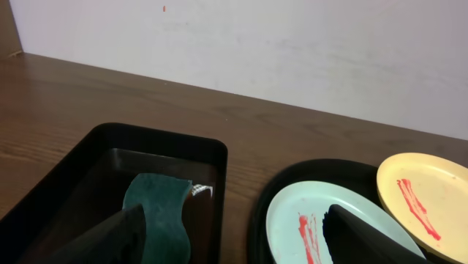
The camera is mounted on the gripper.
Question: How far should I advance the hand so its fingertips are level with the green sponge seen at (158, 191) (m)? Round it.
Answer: About 0.14 meters along the axis.

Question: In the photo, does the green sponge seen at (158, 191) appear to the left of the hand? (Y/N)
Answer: Y

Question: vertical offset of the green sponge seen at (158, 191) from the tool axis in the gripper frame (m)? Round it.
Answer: Go 0.10 meters down.

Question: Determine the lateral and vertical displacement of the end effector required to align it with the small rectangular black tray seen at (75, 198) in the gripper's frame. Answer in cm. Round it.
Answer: You'd move 19 centimeters left and 12 centimeters down.

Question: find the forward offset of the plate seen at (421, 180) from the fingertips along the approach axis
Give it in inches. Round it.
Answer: That'd be 9 inches.

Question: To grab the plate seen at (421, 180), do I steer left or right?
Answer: Right, that's it.

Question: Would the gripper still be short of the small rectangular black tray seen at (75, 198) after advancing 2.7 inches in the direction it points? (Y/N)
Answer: Y

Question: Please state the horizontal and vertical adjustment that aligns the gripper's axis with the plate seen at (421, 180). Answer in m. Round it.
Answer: It's 0.30 meters right and 0.16 meters down in the gripper's frame.

